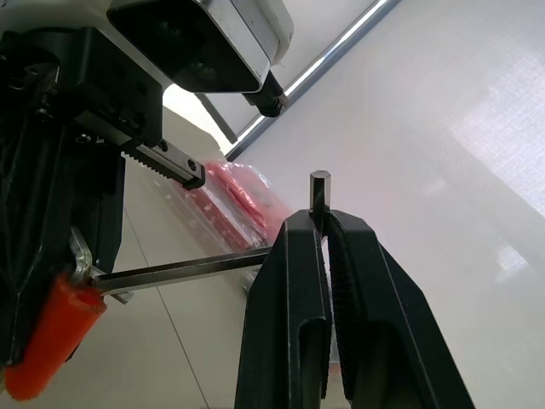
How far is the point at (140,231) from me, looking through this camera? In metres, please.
0.389 m

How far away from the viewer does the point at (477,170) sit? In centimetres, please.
70.9 cm

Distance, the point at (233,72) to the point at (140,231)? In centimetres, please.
32.2 cm

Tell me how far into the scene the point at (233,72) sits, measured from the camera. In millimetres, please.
107 mm

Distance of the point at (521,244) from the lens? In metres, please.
0.654 m

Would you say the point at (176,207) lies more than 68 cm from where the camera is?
no

